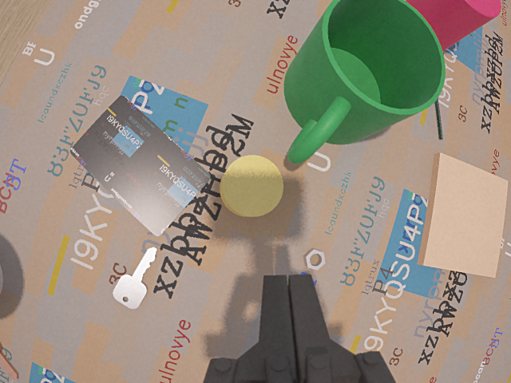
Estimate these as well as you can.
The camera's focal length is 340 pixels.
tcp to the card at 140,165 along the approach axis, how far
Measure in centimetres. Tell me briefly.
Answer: 10.6cm forward.
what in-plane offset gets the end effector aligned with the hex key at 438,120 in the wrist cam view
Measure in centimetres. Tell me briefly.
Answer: Jog 14.2cm right and 2.4cm up.
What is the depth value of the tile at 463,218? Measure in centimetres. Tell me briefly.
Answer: Maybe 25.4cm.
